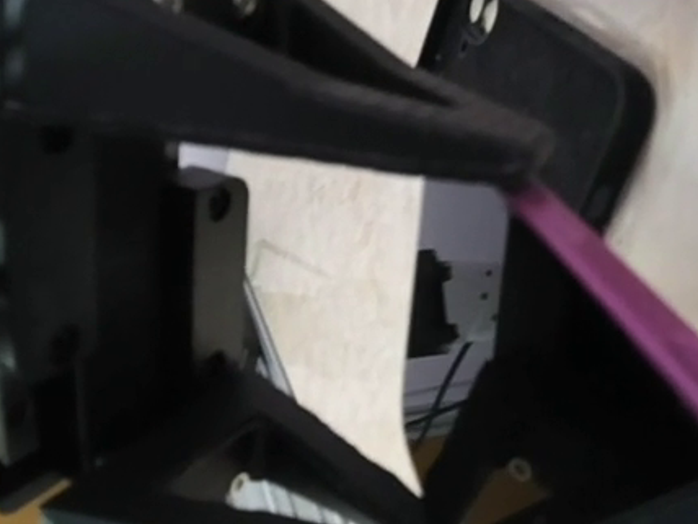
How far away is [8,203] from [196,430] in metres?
0.070

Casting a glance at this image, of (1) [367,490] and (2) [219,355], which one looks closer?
(1) [367,490]

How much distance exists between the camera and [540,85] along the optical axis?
0.896ft

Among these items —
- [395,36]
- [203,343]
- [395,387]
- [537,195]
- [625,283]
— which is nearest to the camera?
[625,283]

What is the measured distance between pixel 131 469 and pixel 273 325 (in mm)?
422

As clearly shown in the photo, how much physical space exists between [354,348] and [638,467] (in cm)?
28.7

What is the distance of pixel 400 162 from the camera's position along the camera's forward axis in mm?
111

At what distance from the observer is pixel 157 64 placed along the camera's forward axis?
11.2cm

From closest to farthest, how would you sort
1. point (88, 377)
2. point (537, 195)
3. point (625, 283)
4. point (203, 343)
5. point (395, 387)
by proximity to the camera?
1. point (625, 283)
2. point (537, 195)
3. point (88, 377)
4. point (203, 343)
5. point (395, 387)

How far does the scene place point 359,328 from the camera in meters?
0.423

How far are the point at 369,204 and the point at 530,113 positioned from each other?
163mm

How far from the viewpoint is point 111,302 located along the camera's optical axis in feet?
0.528

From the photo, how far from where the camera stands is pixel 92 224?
0.469ft

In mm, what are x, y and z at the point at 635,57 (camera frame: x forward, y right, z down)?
(231, 84, -60)

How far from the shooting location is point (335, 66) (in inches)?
5.61

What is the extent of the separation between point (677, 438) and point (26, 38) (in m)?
0.127

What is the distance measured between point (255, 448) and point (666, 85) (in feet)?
0.476

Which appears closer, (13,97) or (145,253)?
(13,97)

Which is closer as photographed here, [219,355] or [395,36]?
[219,355]

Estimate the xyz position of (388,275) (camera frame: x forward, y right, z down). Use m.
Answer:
(0.394, 0.019, 0.006)

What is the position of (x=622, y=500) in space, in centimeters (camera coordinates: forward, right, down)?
(14.0, 4.8, 4.3)

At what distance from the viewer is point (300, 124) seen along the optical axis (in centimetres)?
11.2

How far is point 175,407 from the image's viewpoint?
0.185 metres
